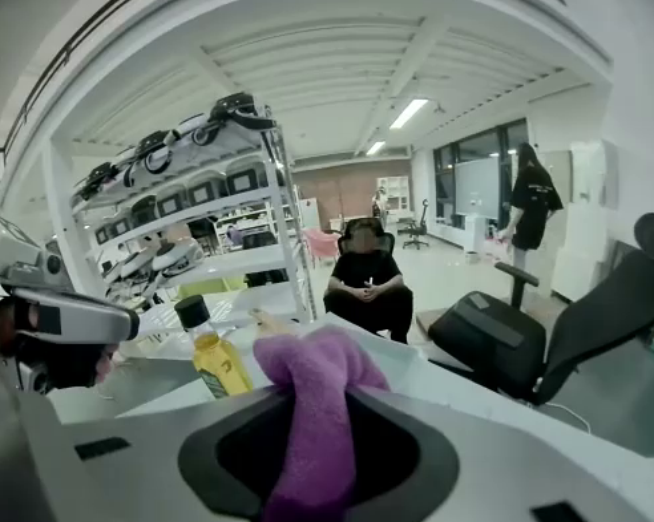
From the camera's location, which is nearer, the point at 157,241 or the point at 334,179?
the point at 157,241

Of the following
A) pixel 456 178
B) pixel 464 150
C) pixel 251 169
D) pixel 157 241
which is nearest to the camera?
pixel 251 169

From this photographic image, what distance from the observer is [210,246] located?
6.406 m

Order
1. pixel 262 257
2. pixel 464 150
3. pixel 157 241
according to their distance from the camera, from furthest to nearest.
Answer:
pixel 464 150 > pixel 157 241 > pixel 262 257

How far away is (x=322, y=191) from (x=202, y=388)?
584.0 cm

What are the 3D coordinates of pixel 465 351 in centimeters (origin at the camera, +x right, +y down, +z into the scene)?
(52.4, 32.2, 61.7)

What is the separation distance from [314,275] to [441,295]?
7.531 ft

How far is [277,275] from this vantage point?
2.055 m

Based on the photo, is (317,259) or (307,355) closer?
(307,355)

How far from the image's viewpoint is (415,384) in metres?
0.256

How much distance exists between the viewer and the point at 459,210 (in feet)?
14.444

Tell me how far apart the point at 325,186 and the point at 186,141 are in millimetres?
4975

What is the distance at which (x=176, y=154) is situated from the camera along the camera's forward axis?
1021 mm

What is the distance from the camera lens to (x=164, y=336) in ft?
6.724

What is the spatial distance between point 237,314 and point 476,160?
513.4cm

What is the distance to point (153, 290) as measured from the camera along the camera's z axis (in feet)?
3.885

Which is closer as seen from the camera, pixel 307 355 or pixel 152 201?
pixel 307 355

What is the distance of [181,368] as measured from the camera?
138.8 centimetres

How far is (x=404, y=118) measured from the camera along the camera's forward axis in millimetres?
2730

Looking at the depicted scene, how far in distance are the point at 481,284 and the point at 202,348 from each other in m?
3.181

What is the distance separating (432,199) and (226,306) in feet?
18.866

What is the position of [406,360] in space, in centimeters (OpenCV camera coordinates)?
(13.0, 15.9, 28.9)

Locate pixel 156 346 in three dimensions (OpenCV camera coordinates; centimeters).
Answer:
(-225.2, 104.8, 198.8)
